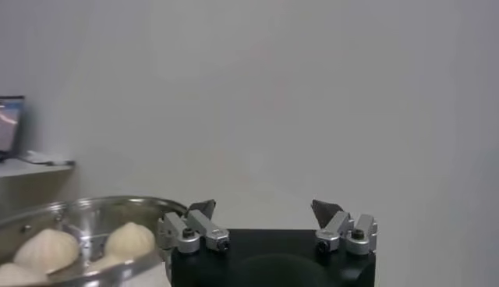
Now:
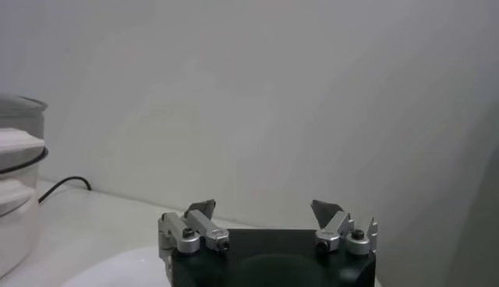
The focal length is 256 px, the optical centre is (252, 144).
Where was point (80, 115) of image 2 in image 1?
[207, 196]
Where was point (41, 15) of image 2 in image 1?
[175, 113]
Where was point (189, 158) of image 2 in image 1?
hidden
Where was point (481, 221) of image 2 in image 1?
out of view
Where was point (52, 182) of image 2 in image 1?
hidden
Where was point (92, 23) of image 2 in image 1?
[213, 113]
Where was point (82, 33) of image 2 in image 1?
[205, 123]
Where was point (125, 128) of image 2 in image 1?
[248, 207]
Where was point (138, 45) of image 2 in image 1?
[255, 129]
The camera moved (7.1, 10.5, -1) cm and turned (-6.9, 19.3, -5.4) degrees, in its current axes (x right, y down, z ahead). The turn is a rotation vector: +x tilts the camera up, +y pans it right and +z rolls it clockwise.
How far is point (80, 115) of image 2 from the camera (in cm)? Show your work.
Match in image 1: (207, 196)
Lens distortion: small
Without the rotation = (207, 196) rotated by (6.9, -19.3, 5.4) degrees = (106, 160)
Disparity in y = 160 - 115 = 45 px
Pixels from centre = 160 - 144 = 16 px
Depth = (focal length · move down - pixels from centre · move ahead) / disparity = (256 · 10.5 - 16 · (-1)) / 45 = (2688 - (-16)) / 45 = 2704 / 45 = 60.1 cm
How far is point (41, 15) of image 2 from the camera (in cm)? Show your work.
Match in image 1: (175, 113)
Lens distortion: small
Without the rotation = (175, 113) rotated by (6.9, -19.3, 5.4) degrees = (68, 59)
Disparity in y = 59 - 15 = 44 px
Pixels from centre = 59 - 144 = -85 px
Depth = (focal length · move down - pixels from centre · move ahead) / disparity = (256 · 10.5 - (-85) · (-1)) / 44 = (2688 - 85) / 44 = 2603 / 44 = 59.2 cm
